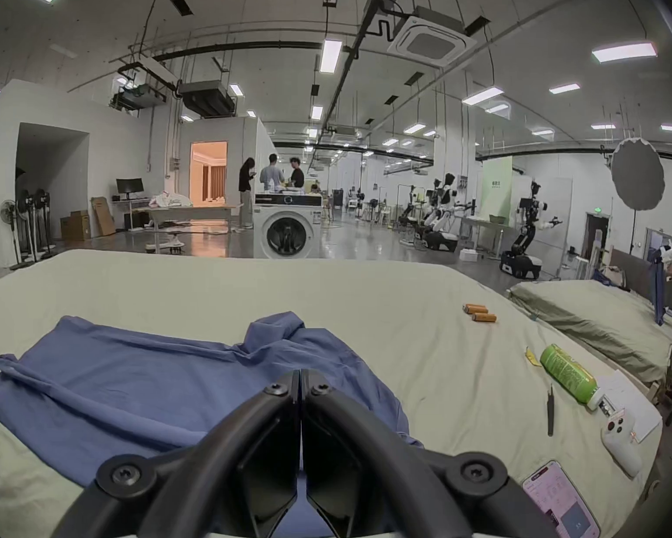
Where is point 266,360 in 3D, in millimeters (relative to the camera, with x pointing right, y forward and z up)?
(-104, 357, -142)

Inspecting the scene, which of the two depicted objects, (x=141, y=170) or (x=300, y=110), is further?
(x=300, y=110)

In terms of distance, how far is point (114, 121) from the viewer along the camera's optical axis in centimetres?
350.8

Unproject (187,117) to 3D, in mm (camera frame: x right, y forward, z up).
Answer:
(-4304, 5581, 4573)

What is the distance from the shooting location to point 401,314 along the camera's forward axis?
2.003 feet

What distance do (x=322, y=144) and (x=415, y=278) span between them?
7.836 meters

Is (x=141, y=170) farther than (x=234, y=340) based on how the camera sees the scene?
Yes

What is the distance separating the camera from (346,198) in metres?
7.745

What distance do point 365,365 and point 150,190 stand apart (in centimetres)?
730.9

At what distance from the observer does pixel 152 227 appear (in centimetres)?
502.2

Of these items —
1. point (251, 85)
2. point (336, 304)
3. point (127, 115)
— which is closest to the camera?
point (336, 304)

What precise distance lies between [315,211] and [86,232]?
5.139 meters

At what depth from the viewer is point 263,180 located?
4.937 m

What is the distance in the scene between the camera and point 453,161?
6285 mm

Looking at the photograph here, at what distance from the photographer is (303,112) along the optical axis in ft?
25.041

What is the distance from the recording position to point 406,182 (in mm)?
7727

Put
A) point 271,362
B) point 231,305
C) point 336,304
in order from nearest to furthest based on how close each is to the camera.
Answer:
point 271,362 < point 231,305 < point 336,304

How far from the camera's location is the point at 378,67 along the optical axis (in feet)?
19.888

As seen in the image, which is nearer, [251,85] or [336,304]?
[336,304]

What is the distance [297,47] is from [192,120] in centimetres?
430.3

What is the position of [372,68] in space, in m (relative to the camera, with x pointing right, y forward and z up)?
(1.346, 6.135, 6.242)

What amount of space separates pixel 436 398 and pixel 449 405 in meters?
0.025

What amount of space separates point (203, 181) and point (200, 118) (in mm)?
1952
